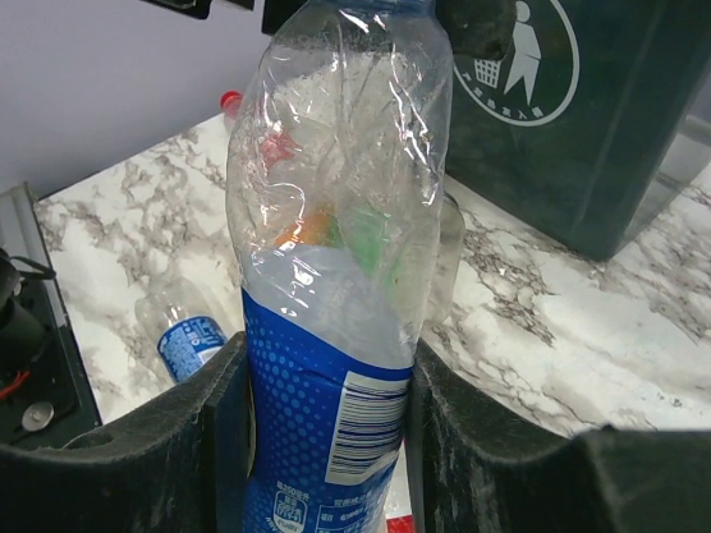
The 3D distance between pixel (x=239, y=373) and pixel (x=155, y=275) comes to 48.6 cm.
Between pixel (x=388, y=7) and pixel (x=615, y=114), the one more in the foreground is pixel (x=388, y=7).
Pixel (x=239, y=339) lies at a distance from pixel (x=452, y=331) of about 35.5 cm.
